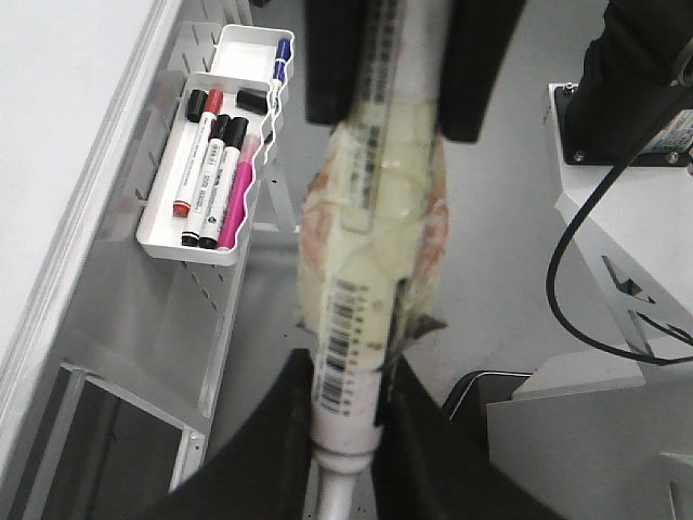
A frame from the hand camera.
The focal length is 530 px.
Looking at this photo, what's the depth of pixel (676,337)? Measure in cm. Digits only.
46.7

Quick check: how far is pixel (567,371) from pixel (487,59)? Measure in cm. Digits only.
81.4

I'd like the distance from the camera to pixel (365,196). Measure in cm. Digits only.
8.1

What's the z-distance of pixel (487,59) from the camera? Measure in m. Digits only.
0.074

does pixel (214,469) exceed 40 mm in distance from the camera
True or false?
true

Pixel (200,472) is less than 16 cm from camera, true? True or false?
true

